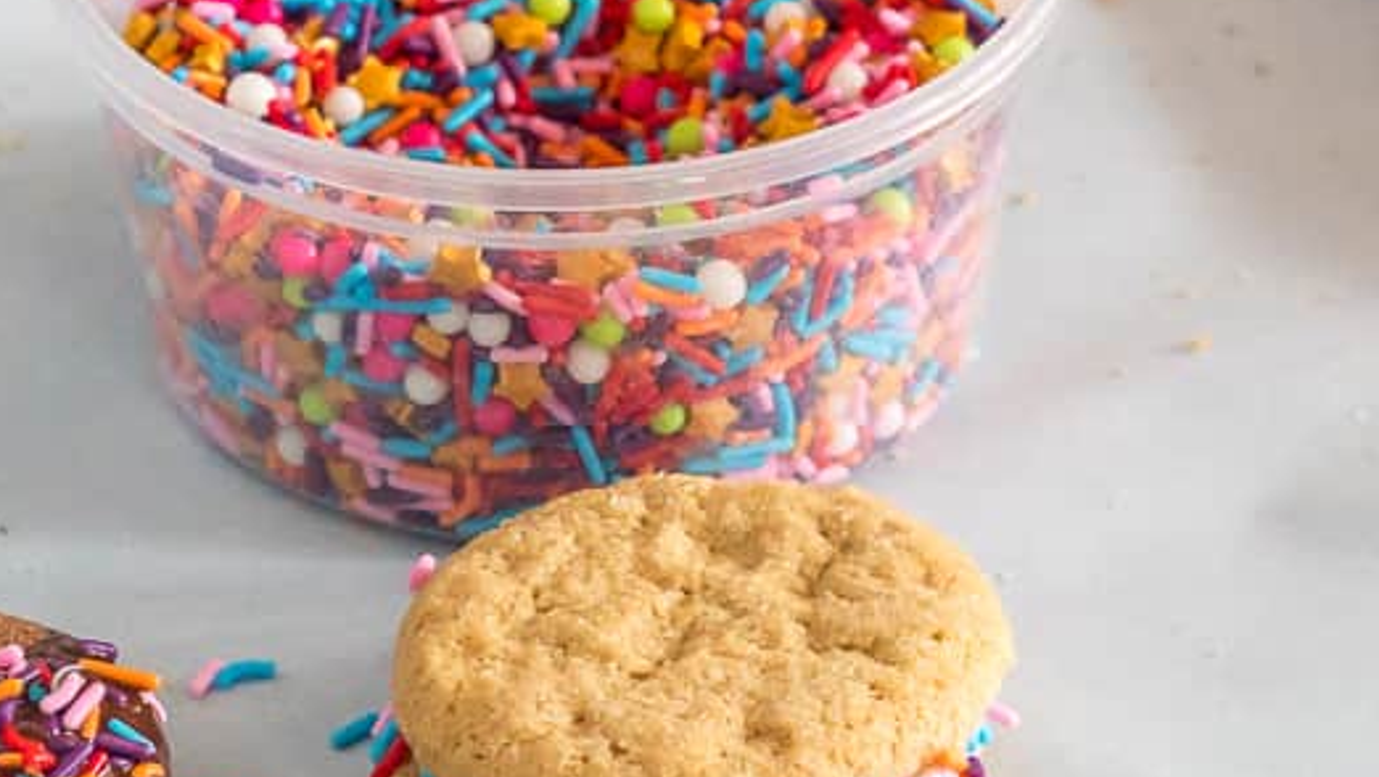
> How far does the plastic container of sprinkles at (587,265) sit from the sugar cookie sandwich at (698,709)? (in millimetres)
about 58 mm
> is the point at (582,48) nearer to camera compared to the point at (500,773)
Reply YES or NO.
NO
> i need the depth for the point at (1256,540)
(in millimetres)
about 561 mm
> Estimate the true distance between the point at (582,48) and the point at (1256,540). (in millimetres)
about 97 mm
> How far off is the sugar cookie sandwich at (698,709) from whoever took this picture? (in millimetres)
about 504 mm
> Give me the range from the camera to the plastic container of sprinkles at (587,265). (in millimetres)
about 539 mm
